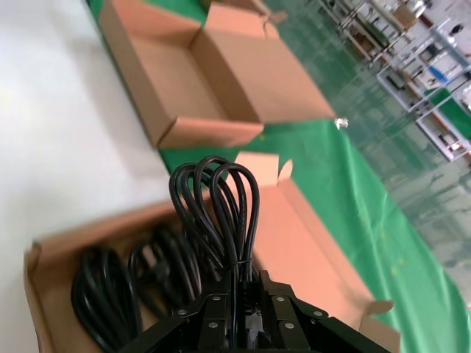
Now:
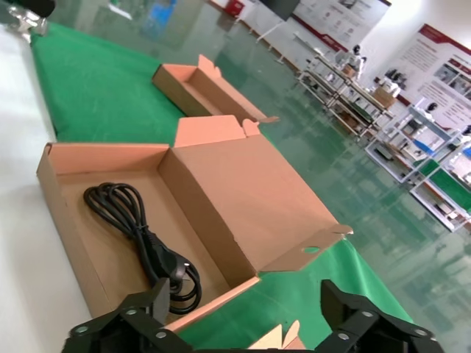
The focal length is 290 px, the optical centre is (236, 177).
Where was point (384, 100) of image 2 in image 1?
[405, 20]
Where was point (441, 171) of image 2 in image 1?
[451, 101]
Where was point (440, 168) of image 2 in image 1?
[451, 97]
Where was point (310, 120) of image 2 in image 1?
[322, 43]
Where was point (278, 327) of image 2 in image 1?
[277, 161]
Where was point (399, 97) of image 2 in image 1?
[422, 17]
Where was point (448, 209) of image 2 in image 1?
[451, 140]
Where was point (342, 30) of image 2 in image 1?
out of view
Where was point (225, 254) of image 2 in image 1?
[237, 114]
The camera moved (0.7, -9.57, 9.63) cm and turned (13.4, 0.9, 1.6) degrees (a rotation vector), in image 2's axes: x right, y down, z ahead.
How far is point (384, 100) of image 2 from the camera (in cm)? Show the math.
Match in image 1: (405, 20)
Lens distortion: small
With the camera's turn undone = (405, 20) rotated by (-13.4, -0.9, -1.6) degrees = (381, 96)
Shift in y = 96 - 100 = -4 px, too small to triangulate
Depth ≈ 427.0 cm
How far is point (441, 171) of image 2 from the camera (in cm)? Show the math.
Match in image 1: (451, 101)
Lens distortion: small
With the camera's turn undone = (451, 101) rotated by (-13.4, -0.9, -1.6) degrees = (436, 165)
Shift in y = 165 - 171 = -6 px, too small to triangulate
Depth ≈ 372.9 cm
